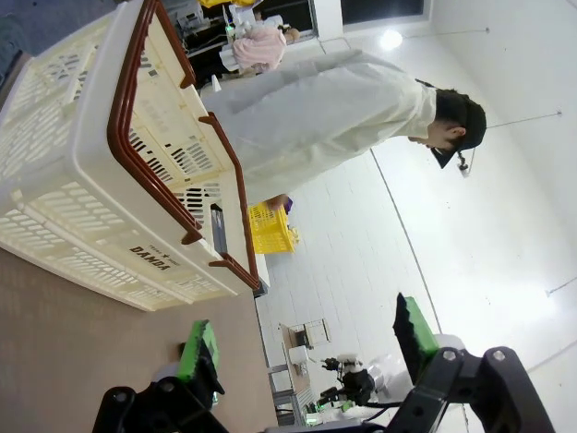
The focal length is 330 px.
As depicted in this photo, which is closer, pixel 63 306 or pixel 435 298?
pixel 63 306

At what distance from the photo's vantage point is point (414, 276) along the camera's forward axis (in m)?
4.451

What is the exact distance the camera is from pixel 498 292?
4064 mm

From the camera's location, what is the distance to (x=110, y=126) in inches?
7.89

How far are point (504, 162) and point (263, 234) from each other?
4.981 meters

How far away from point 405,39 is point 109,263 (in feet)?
23.452

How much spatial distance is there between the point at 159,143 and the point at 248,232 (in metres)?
0.216

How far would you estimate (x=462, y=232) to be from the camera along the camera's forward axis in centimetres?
451.9

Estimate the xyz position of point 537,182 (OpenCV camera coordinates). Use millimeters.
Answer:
(4154, -592, 4466)

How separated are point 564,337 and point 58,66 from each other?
5.793m

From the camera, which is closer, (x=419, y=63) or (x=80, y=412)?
(x=80, y=412)

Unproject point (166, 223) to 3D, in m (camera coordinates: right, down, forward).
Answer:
(-0.109, 0.006, 0.286)

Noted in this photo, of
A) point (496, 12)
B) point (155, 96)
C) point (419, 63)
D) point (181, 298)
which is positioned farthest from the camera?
point (419, 63)

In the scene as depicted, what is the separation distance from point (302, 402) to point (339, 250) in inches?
100.86

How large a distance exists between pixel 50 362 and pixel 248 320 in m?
0.899

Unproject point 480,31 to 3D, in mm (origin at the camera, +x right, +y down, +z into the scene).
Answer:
(3401, -3299, 4601)

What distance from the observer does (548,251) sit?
4.032 metres

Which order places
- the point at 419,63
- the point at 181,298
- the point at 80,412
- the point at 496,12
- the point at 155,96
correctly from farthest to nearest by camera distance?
the point at 419,63 → the point at 496,12 → the point at 181,298 → the point at 155,96 → the point at 80,412

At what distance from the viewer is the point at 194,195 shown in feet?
2.022

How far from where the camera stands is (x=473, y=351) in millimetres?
3882

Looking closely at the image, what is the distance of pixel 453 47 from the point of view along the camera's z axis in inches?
214.63

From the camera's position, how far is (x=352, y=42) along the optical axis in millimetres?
5908
